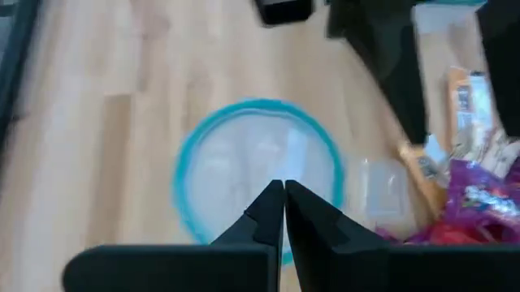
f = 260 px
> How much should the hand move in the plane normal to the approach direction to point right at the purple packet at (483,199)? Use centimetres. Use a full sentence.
Move the gripper 15.9 cm to the right and 5.0 cm down.
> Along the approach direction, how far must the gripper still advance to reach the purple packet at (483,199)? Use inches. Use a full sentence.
The gripper's remaining advance to be level with the purple packet at (483,199) is 3.1 in.
